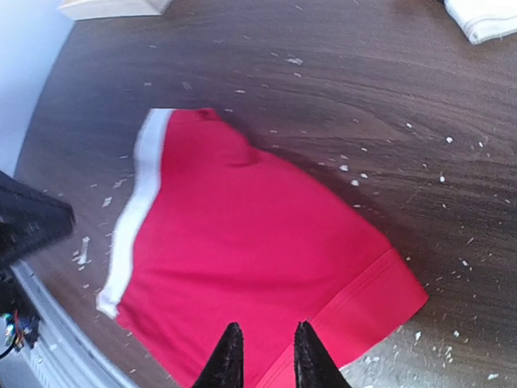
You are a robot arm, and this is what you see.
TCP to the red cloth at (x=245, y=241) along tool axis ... 0.093 m
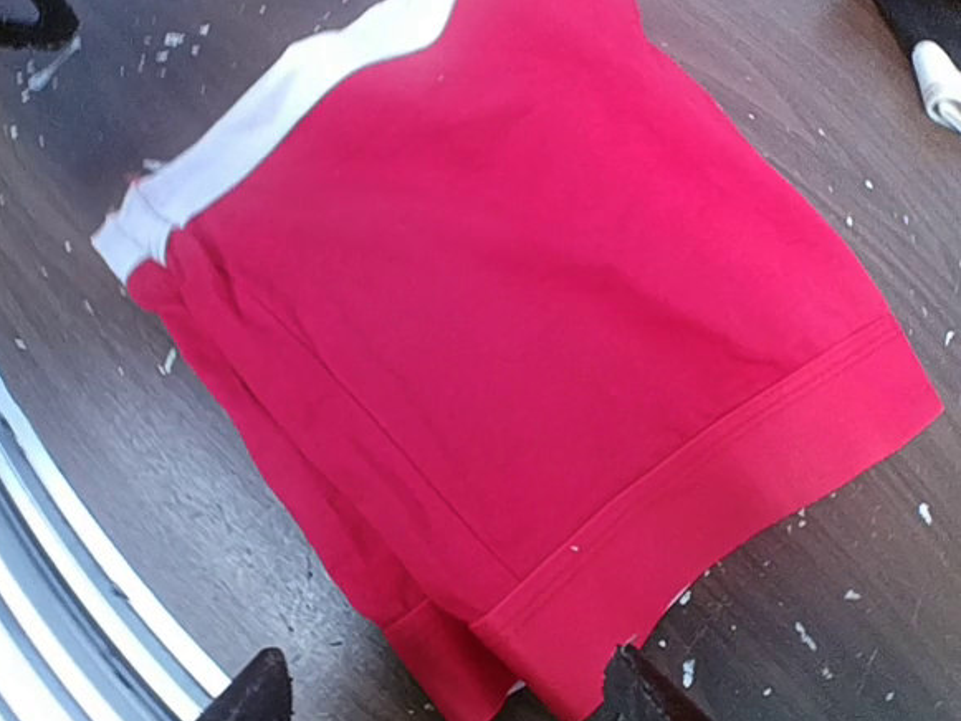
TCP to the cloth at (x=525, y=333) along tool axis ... 0.073 m
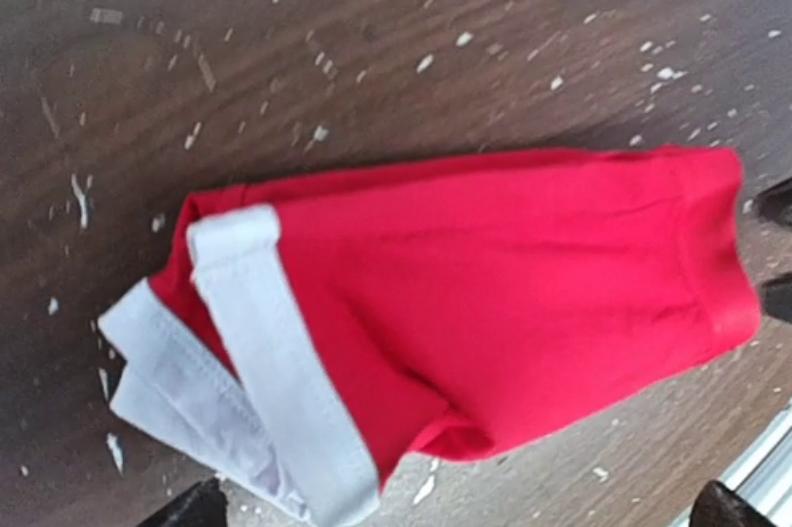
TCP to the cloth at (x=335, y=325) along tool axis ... 0.047 m
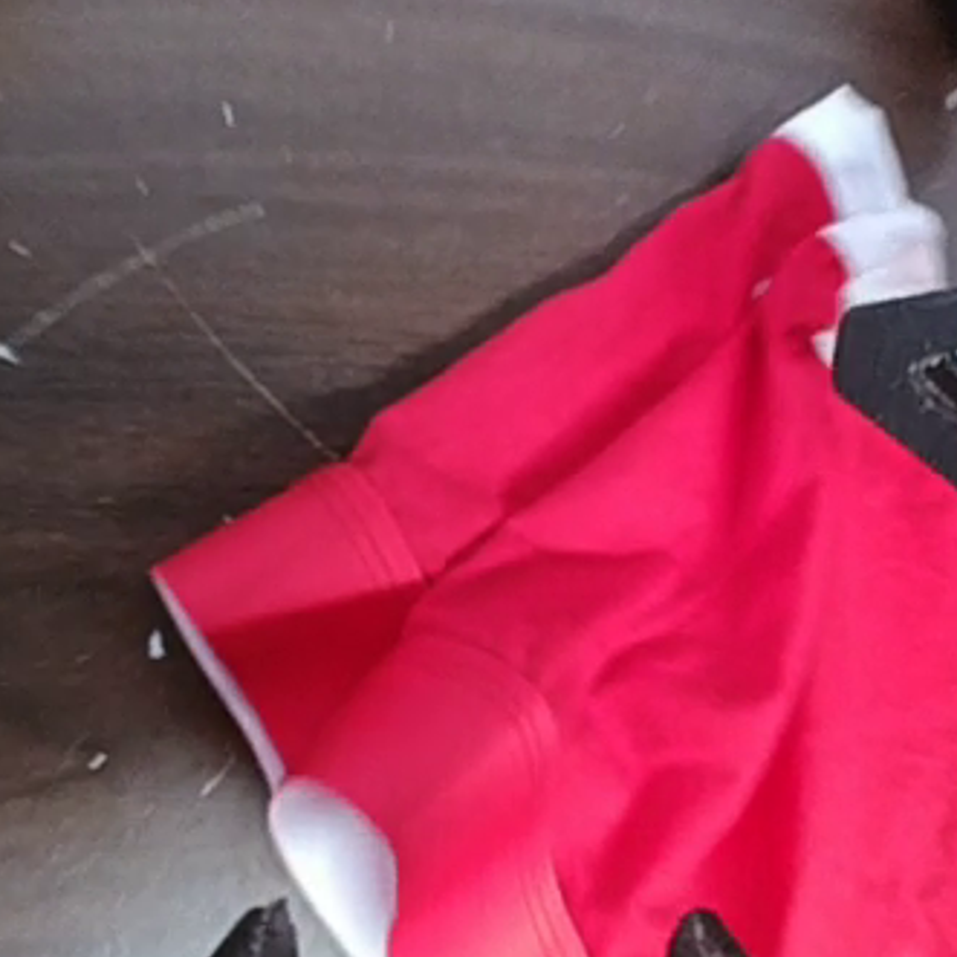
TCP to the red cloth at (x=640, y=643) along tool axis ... 0.075 m
